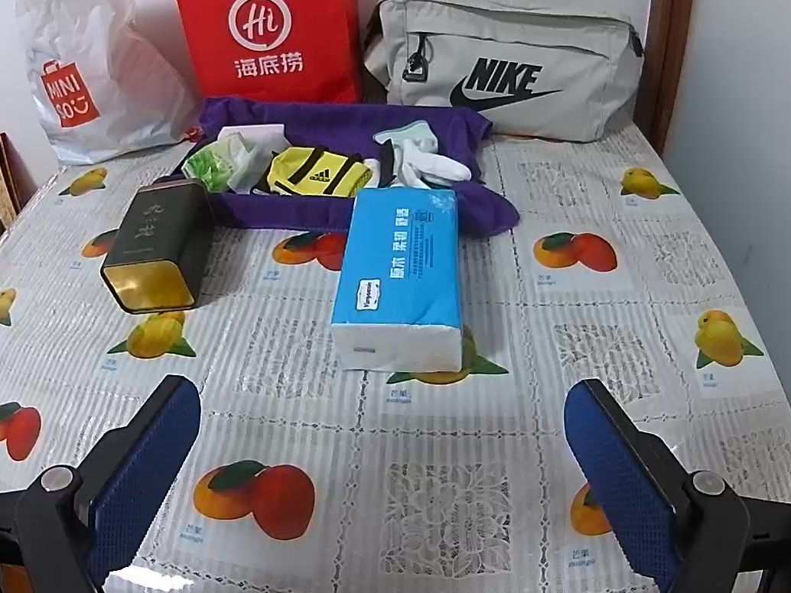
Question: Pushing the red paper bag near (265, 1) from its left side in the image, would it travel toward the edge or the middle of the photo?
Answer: the middle

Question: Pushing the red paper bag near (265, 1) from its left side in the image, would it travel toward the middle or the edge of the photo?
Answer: the middle

